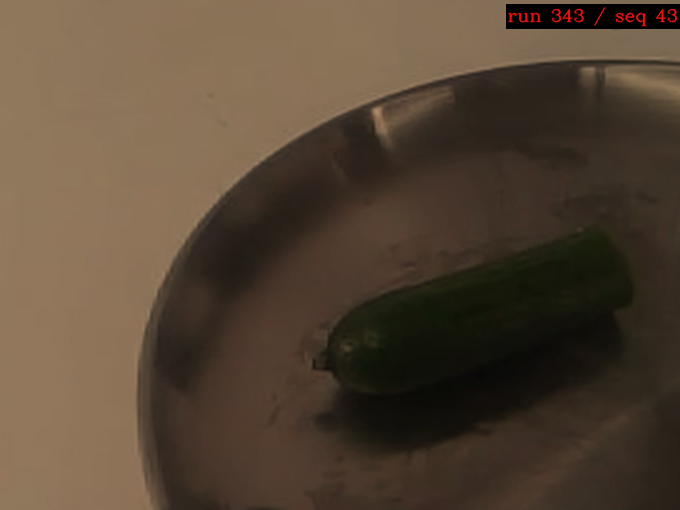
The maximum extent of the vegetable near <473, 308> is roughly 3.4 inches.
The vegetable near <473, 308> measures 1.0 inches across.
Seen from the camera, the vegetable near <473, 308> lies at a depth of 12.0 inches.
